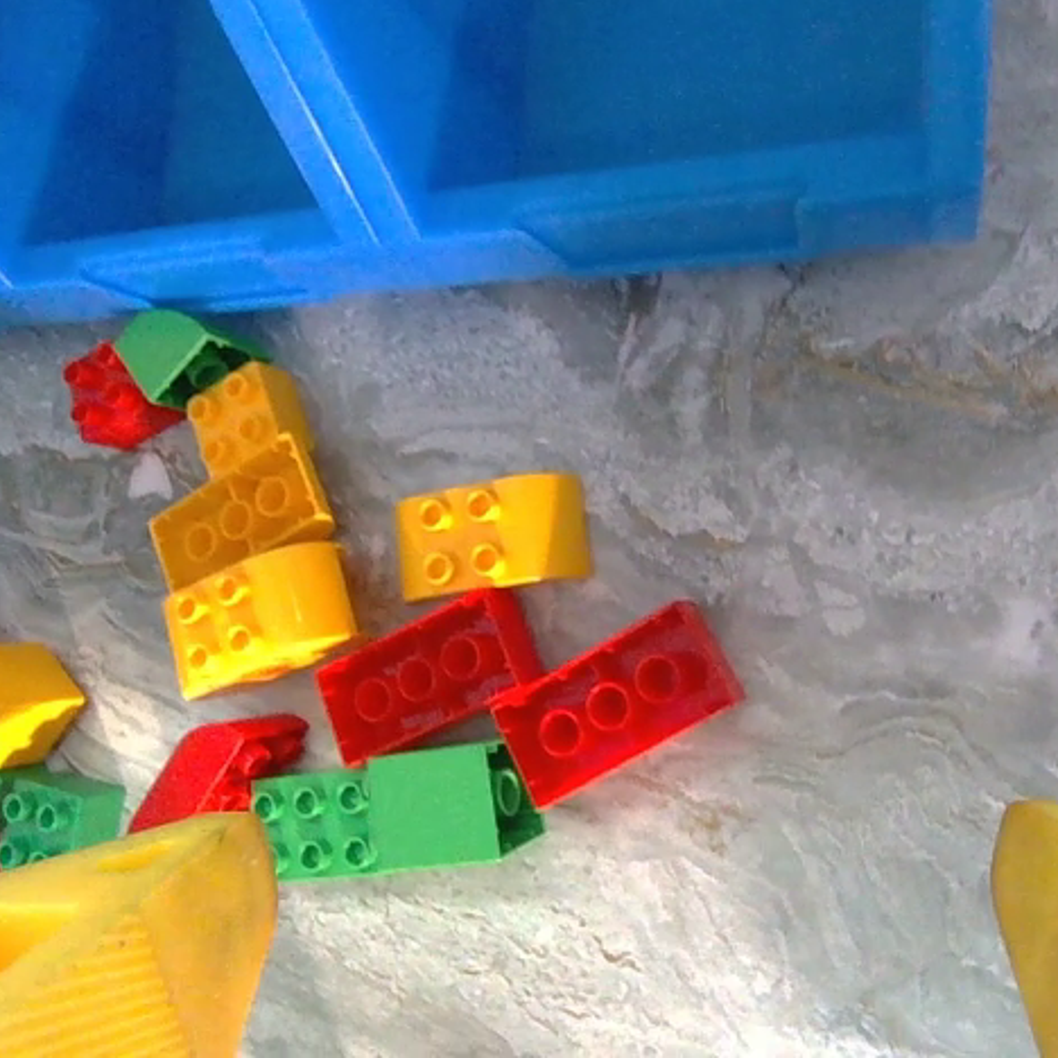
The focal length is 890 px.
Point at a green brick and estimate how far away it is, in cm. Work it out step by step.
Pixel: (177, 356)
Edge pixels: (168, 311), (211, 386)
Apparent size = √((211 − 168)² + (386 − 311)²) = 86 px
Real size ≈ 2.8 cm
Distance from the camera = focal length × real size ÷ apparent size = 890 × 2.8 ÷ 86 = 29.0 cm
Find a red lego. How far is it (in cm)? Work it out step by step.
Pixel: (649, 683)
Edge pixels: (514, 757), (718, 645)
Apparent size = √((718 − 514)² + (757 − 645)²) = 233 px
Real size ≈ 6.6 cm
Distance from the camera = focal length × real size ÷ apparent size = 890 × 6.6 ÷ 233 = 25.2 cm
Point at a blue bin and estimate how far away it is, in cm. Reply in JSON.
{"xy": [127, 141], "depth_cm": 32.5}
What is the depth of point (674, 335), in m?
0.269
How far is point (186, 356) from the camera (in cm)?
29.0
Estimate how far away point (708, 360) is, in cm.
26.5
